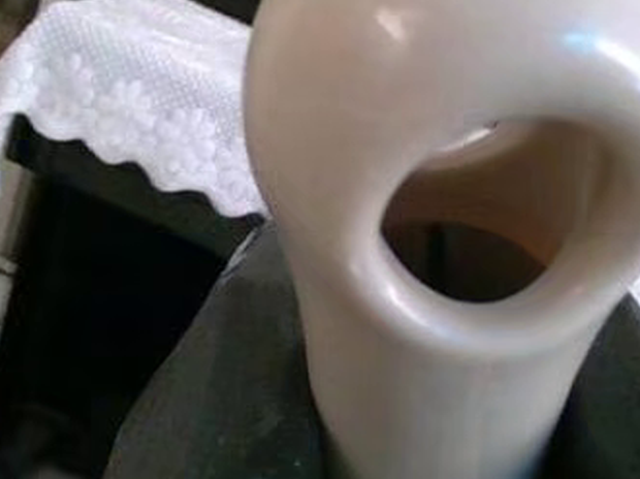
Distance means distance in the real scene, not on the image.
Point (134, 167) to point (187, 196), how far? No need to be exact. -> Around 5 centimeters
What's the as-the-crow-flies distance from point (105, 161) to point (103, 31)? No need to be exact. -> Around 11 centimeters
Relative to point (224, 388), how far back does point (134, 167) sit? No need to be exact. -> Around 62 centimeters
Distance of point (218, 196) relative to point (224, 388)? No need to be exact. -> Around 62 centimeters
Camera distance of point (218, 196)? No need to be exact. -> Around 68 centimeters
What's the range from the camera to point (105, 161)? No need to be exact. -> Around 68 centimeters
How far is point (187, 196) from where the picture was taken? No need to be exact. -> Around 69 centimeters
